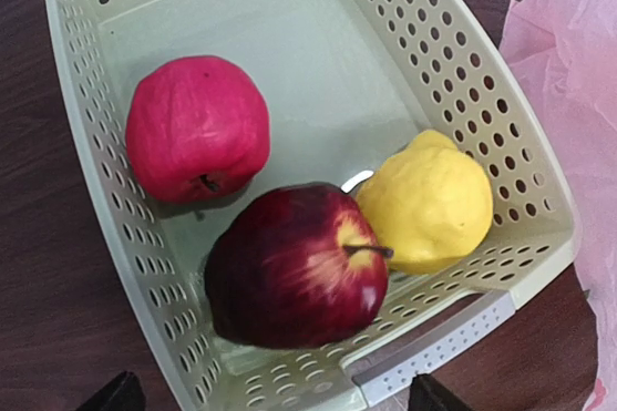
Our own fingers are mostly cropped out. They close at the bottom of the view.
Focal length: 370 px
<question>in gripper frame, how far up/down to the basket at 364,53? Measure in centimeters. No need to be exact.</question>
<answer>Go 8 cm up.</answer>
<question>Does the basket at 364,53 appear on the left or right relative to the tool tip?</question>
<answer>Right, judging by the image.</answer>
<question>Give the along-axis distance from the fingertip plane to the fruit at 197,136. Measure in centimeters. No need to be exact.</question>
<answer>About 9 cm.</answer>
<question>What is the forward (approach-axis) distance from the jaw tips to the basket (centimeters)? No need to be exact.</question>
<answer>Approx. 21 cm.</answer>
